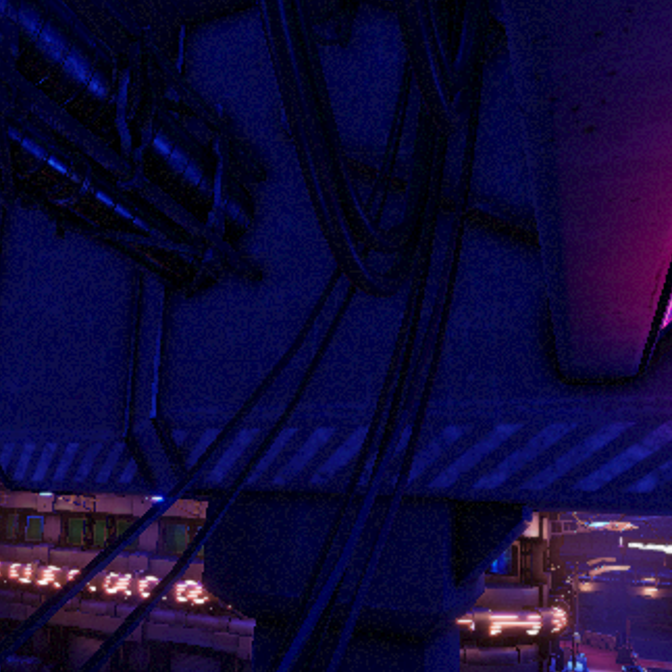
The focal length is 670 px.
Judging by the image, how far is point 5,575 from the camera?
2534 centimetres

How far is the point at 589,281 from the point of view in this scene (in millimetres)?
3511

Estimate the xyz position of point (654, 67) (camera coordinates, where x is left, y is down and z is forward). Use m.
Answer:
(-0.83, -0.68, 2.01)

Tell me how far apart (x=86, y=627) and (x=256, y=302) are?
22.8 metres

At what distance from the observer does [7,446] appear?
9580 millimetres

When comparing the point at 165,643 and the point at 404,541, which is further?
the point at 165,643

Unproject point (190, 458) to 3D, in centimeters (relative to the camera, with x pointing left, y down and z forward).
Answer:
(163, 139, 714)

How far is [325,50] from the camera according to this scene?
7428 mm

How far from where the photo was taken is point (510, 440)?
5.93 m

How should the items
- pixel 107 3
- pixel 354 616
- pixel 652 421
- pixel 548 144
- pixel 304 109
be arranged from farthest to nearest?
1. pixel 652 421
2. pixel 107 3
3. pixel 304 109
4. pixel 548 144
5. pixel 354 616

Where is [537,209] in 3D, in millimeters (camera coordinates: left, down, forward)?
(-784, -474, 2872)

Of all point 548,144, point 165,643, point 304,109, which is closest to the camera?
point 548,144

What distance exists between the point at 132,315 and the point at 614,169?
7.73 meters

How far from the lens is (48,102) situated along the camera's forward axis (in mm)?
4233

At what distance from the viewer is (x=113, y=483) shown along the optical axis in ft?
30.6

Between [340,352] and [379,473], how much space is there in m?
4.11

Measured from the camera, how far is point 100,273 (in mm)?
9610

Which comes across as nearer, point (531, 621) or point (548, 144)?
point (548, 144)

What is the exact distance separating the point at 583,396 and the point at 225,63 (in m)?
5.27

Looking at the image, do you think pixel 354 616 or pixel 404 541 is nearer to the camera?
pixel 354 616

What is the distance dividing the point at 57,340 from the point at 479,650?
55.6ft

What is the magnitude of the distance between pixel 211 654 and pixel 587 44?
24684mm

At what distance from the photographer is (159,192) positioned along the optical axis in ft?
17.4
